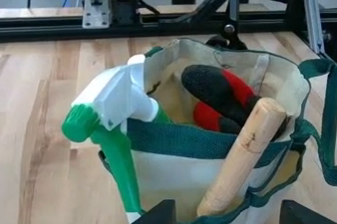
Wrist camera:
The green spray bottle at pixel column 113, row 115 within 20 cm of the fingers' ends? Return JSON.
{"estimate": true}
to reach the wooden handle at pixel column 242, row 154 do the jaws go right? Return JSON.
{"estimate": true}
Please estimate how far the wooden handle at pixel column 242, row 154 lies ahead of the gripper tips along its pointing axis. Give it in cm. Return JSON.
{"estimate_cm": 7.5}
